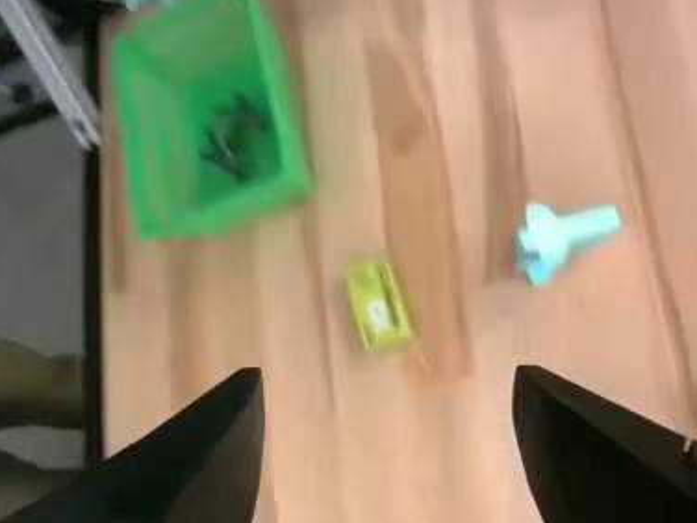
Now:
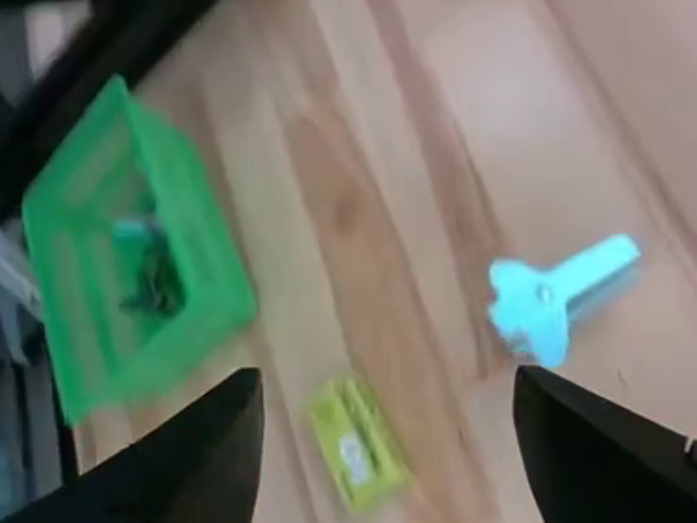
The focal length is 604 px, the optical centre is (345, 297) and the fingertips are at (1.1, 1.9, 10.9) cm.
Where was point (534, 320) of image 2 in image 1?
[550, 248]
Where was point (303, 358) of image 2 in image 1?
[346, 236]
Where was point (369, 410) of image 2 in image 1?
[396, 285]
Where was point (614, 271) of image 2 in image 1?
[602, 231]
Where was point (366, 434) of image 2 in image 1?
[391, 301]
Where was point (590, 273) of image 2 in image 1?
[587, 226]
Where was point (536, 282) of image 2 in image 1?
[558, 223]
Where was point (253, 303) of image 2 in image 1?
[310, 186]
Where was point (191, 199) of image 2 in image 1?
[280, 85]
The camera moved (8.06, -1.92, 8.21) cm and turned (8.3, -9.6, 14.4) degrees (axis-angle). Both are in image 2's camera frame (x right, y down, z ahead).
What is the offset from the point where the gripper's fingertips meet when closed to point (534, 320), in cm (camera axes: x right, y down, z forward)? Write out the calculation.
Match in image 1: (550, 248)
Lens distortion: small
Without the rotation = (550, 248) rotated by (-8.3, 9.6, -14.4) degrees = (658, 269)
Shift in x = 658 - 534 = 124 px
Pixels from centre = 658 - 345 = 313 px
Depth = (focal length · move right - pixels from centre · move ahead) / shift = (604 · 8.06 - 313 · 8.21) / 124 = (4868.24 - 2569.73) / 124 = 2298.51 / 124 = 18.5 cm
Right of the camera = (x - centre x) · depth / focal length = (534 - 345) · 18.5 / 604 = 5.8 cm
Down from the camera = (y - centre y) · depth / focal length = (320 - 297) · 18.5 / 604 = 0.7 cm
Offset = (right, down, depth) - fingertips = (5.8, 0.7, 18.5) - (1.1, 1.9, 10.9) = (4.7, -1.2, 7.6) cm
Between the fingers? no
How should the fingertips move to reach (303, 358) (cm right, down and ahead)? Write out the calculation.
Match in image 1: (346, 236)
Lens distortion: small
Without the rotation = (346, 236) rotated by (-8.3, 9.6, -14.4) degrees = (443, 312)
Shift in x = 443 - 303 = 140 px
Pixels from centre = 443 - 345 = 98 px
Depth = (focal length · move right - pixels from centre · move ahead) / shift = (604 · 8.06 - 98 · 8.21) / 140 = (4868.24 - 804.58) / 140 = 4063.66 / 140 = 29.0 cm
Right of the camera = (x - centre x) · depth / focal length = (303 - 345) · 29.0 / 604 = -2.0 cm
Down from the camera = (y - centre y) · depth / focal length = (358 - 297) · 29.0 / 604 = 2.9 cm
Offset = (right, down, depth) - fingertips = (-2.0, 2.9, 29.0) - (1.1, 1.9, 10.9) = (-3.1, 1.0, 18.1) cm
Between the fingers? no
